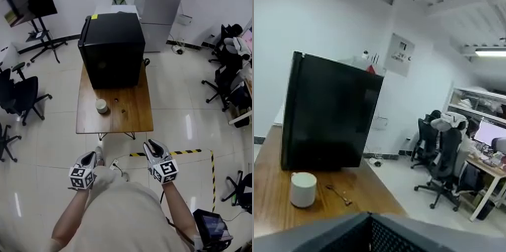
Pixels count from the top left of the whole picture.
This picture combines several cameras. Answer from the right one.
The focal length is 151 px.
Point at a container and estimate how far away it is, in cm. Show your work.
Pixel: (303, 189)
Edges: (290, 189), (316, 191)
Size in pixels = √((316 - 290)² + (191 - 189)²) = 26 px
Actual size ≈ 7.9 cm
Depth = focal length × actual size / size in pixels = 151 × 7.9 / 26 = 45.9 cm
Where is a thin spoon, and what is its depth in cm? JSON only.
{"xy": [337, 193], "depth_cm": 58.7}
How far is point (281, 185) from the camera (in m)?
0.526
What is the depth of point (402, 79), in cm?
242.6
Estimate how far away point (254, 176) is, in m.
0.514
